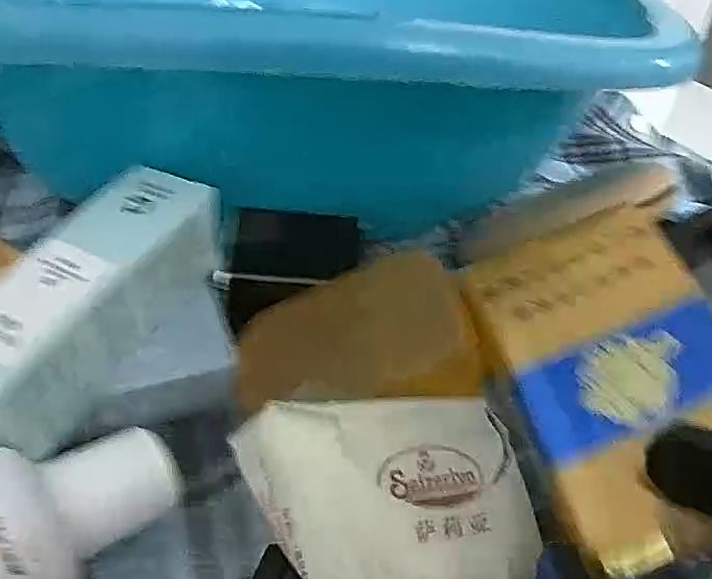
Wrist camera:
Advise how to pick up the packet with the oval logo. Grip it gently, without crushing it
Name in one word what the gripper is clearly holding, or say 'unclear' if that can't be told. Unclear
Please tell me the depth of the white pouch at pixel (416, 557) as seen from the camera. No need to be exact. 110 mm.
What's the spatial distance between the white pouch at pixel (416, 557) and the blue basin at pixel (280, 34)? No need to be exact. 106 mm.
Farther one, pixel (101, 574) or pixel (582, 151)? Pixel (582, 151).
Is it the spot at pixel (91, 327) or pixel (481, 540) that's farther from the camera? The spot at pixel (91, 327).
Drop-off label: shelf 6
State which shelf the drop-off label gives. Shelf 6
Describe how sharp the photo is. Blurry and soft
